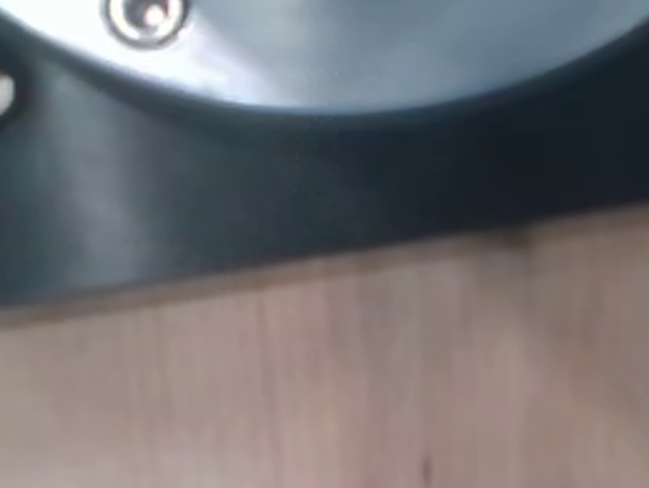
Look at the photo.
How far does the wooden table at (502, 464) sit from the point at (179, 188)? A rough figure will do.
Approx. 47 mm.
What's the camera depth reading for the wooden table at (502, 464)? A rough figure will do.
Approx. 168 mm.
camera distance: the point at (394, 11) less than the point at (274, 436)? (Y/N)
Y.
